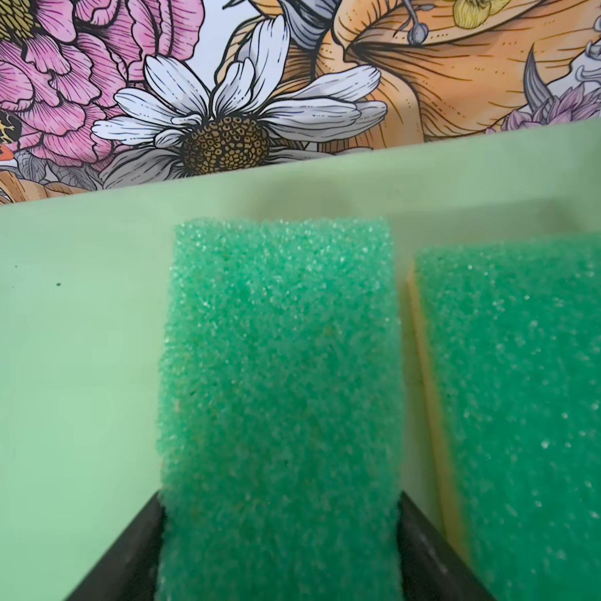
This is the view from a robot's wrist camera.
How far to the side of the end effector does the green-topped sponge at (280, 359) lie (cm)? Right by 0.2 centimeters
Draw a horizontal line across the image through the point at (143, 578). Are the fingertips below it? No
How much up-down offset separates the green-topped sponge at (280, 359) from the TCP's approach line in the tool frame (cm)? Up by 3.7 centimeters
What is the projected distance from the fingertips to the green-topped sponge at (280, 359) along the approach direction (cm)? 1.2 centimeters
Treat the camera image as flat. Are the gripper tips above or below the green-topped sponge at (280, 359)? Below
